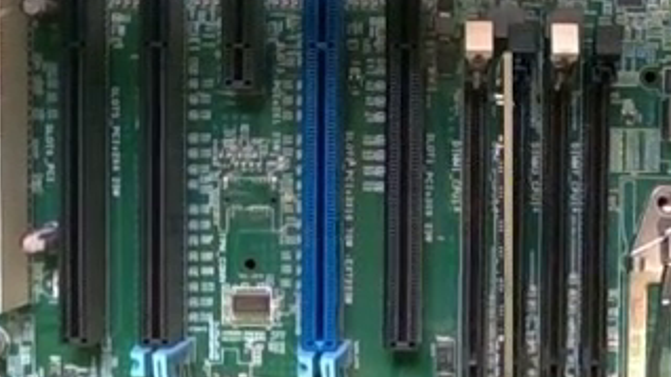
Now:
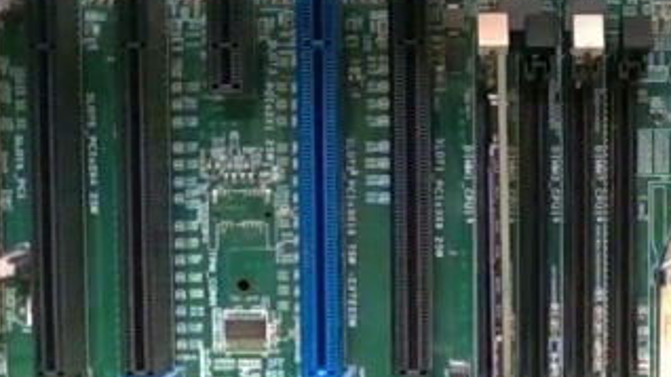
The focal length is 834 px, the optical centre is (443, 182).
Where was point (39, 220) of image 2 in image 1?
[67, 200]
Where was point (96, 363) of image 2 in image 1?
[115, 332]
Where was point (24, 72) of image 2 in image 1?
[56, 67]
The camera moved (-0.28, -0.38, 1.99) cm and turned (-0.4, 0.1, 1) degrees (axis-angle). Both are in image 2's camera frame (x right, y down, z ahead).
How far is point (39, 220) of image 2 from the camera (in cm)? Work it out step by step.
In image 1: (67, 200)
Lens distortion: small
Corrected for the turn = (67, 200) rotated by (0.4, -0.1, -1) degrees = (66, 201)
Disparity in x = 66 - 39 = 27 px
Pixels from centre = 66 - 443 = -377 px
Depth = (focal length * move right - pixels from centre * move ahead) / disparity = (834 * (-0.28) - (-377) * 1.99) / 27 = (-233.52 - (-750.23)) / 27 = 516.71 / 27 = 19.1 cm
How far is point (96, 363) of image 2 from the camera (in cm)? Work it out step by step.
In image 1: (115, 332)
Lens distortion: small
Corrected for the turn = (115, 332) rotated by (0.4, -0.1, -1) degrees = (116, 332)
Disparity in y = 332 - 363 = -31 px
Pixels from centre = 332 - 182 = 150 px
Depth = (focal length * move down - pixels from centre * move ahead) / disparity = (834 * (-0.38) - 150 * 1.99) / (-31) = (-316.92 - 298.5) / (-31) = -615.42 / (-31) = 19.9 cm
